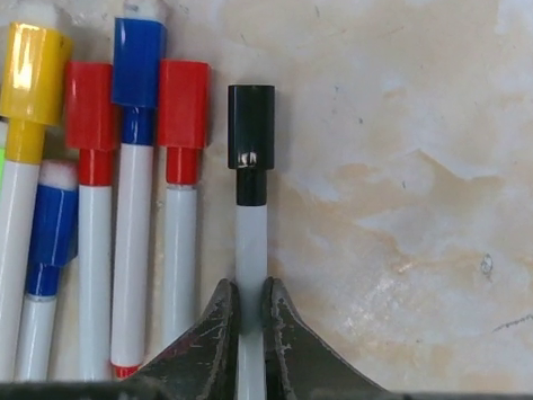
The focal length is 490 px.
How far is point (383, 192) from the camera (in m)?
0.147
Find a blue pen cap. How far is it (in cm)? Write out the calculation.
Position in the image: (140, 34)
Edges: (135, 106), (141, 20)
Size in pixels = sqrt((141 - 135)**2 + (106 - 20)**2) = 86 px
True size ~ 2.2 cm
Depth = focal length * true size / size in pixels = 490 * 2.2 / 86 = 12.5 cm
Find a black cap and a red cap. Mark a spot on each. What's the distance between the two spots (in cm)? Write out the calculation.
Black cap: at (249, 96), depth ~ 13.0 cm
Red cap: at (183, 73), depth ~ 12.9 cm
Gap across the image ~ 1.9 cm
Depth gap = 13.0 - 12.9 = 0.1 cm
Total distance = sqrt(gap across the image**2 + depth gap**2) = sqrt(1.9**2 + 0.1**2) = 1.9 cm
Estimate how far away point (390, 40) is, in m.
0.139
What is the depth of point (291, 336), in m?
0.098
